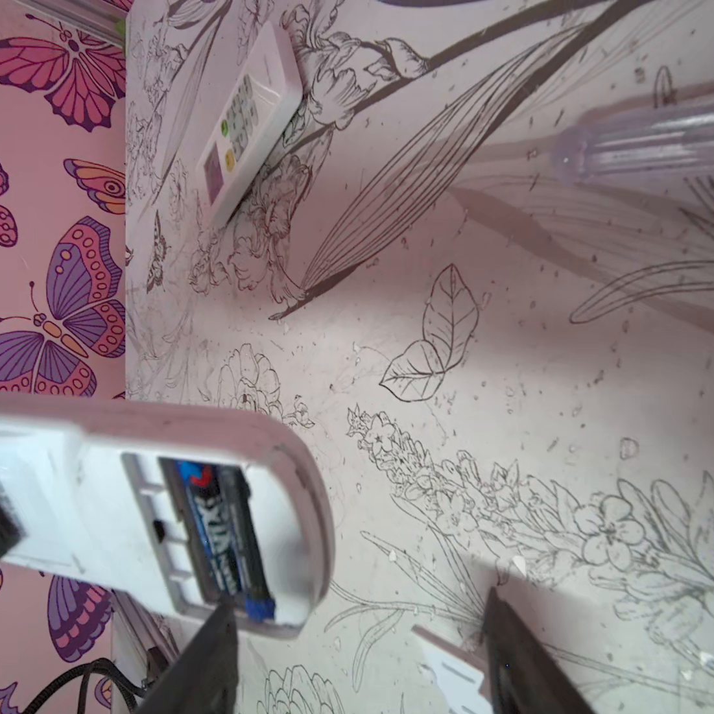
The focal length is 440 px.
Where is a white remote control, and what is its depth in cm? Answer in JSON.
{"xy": [260, 109], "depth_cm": 27.4}
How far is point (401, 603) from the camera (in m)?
0.213
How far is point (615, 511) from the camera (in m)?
0.140
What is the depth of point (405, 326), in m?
0.208
